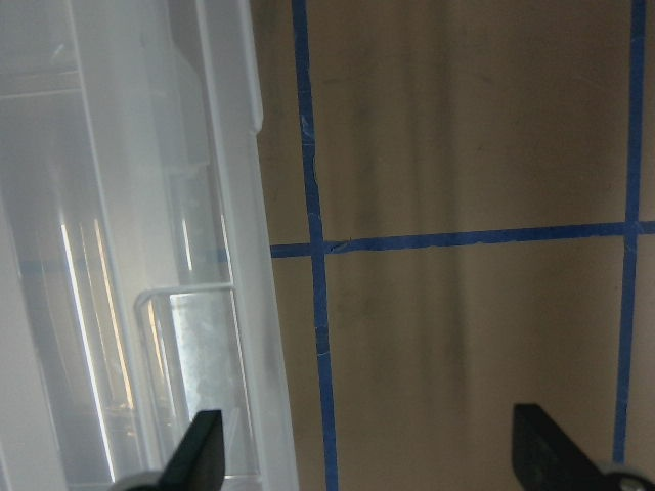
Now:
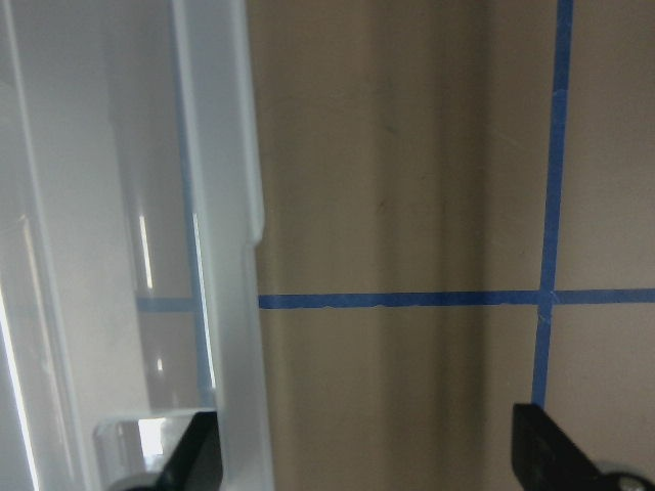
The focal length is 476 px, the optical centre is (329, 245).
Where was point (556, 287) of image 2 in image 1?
[640, 219]
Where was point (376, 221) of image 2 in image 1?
[475, 164]
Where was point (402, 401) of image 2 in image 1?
[501, 332]
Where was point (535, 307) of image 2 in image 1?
[622, 238]
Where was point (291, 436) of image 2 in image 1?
[399, 370]
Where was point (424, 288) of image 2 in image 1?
[519, 225]
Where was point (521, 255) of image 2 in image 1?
[607, 189]
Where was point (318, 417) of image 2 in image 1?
[424, 351]
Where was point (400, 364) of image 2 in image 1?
[499, 297]
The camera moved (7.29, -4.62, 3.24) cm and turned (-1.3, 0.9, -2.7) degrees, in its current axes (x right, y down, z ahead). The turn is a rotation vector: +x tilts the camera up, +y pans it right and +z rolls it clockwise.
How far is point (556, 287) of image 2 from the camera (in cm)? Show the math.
Match in image 1: (640, 219)
Lens distortion: small
With the camera's turn undone = (640, 219) rotated by (1.3, -0.9, 2.7) degrees = (631, 223)
Parallax in x = 631 - 556 = 75 px
Pixels from centre = 631 - 329 = 302 px
Depth = (focal length * move right - pixels from centre * move ahead) / parallax = (476 * 7.29 - 302 * 3.24) / 75 = (3470.04 - 978.48) / 75 = 2491.56 / 75 = 33.2 cm
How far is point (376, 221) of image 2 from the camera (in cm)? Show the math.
Match in image 1: (475, 164)
Lens distortion: small
With the camera's turn undone = (475, 164) rotated by (1.3, -0.9, 2.7) degrees = (471, 160)
Parallax in x = 471 - 376 = 95 px
Pixels from centre = 471 - 329 = 142 px
Depth = (focal length * move right - pixels from centre * move ahead) / parallax = (476 * 7.29 - 142 * 3.24) / 95 = (3470.04 - 460.08) / 95 = 3009.96 / 95 = 31.7 cm
